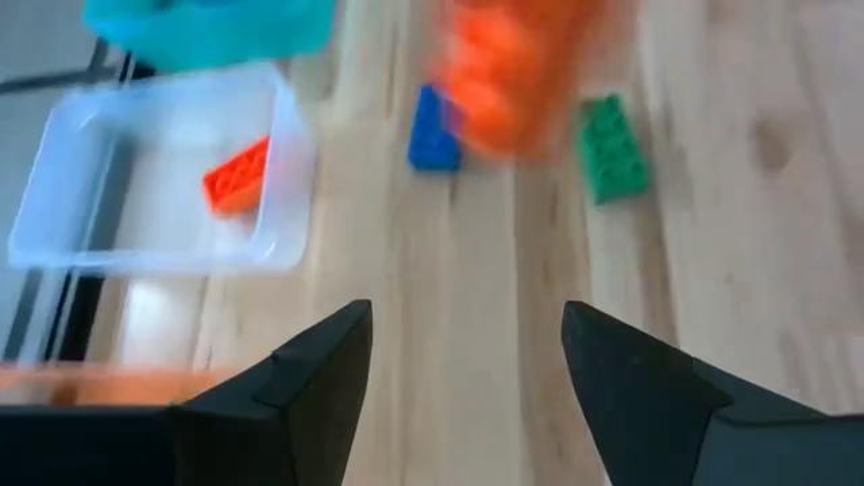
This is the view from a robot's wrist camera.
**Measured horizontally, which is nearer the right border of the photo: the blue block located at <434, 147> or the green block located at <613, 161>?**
the green block

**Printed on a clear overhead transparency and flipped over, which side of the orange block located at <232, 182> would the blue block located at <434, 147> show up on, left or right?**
left

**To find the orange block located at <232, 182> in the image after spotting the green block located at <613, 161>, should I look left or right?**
left

